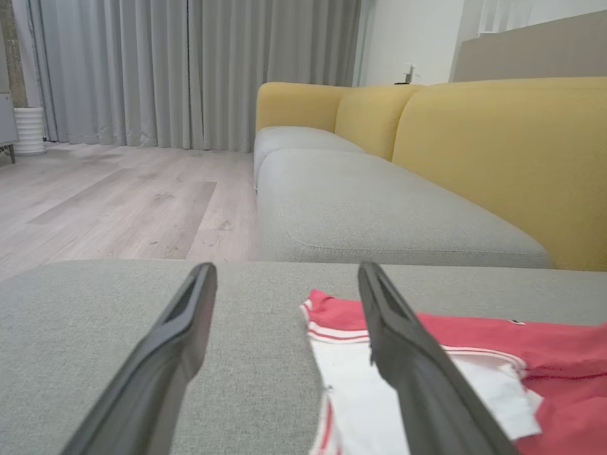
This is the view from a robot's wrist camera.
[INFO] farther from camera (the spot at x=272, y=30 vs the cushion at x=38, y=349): spot at x=272, y=30
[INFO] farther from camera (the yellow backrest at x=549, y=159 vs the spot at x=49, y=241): spot at x=49, y=241
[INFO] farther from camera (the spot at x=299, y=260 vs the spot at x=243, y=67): spot at x=243, y=67
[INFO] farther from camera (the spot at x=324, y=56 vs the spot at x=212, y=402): spot at x=324, y=56
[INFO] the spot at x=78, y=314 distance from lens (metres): 0.315
